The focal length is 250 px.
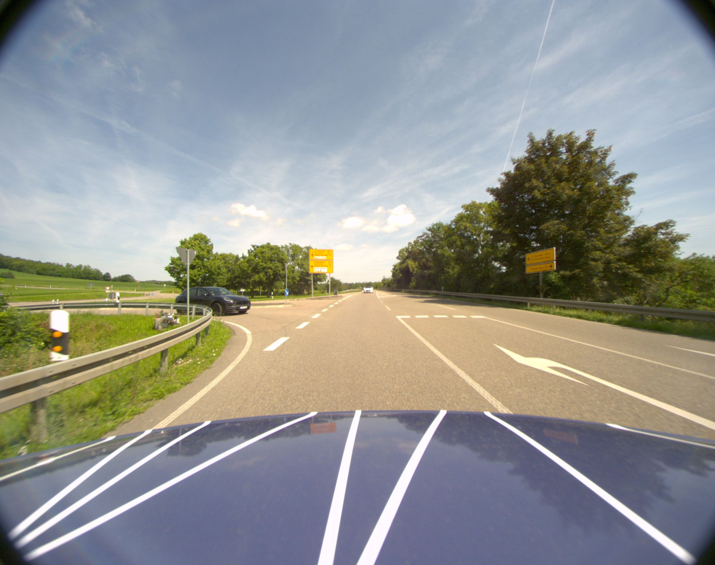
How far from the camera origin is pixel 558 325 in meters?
9.56

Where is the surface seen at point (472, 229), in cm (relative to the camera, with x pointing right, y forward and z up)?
(1133, 2503, 554)

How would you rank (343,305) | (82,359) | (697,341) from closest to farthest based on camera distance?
(82,359)
(697,341)
(343,305)

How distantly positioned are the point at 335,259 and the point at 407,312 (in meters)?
17.0

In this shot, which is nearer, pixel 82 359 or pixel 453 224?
pixel 82 359

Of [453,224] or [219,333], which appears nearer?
[219,333]

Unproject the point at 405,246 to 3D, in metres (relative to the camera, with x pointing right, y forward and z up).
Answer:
(13.90, 74.20, 11.33)

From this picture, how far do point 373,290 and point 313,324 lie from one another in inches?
1649

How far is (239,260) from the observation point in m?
56.9

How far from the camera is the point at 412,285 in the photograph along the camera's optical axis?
5871 cm

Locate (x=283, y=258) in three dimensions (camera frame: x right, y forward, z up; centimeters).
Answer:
(-1374, 4601, 487)

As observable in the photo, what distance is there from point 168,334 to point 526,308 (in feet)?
60.6

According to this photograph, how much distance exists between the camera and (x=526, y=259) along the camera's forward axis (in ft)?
59.0

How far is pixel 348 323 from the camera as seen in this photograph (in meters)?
10.6

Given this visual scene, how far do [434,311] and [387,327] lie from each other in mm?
5721

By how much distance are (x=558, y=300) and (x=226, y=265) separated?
6442 centimetres

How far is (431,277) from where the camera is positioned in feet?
143

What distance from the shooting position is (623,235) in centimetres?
1321

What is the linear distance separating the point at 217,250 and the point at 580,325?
188ft

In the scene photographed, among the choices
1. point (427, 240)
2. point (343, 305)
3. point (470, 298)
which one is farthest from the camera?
point (427, 240)

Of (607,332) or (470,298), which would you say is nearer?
(607,332)

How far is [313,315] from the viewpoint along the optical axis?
13.8 m

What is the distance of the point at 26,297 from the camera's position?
1912 inches
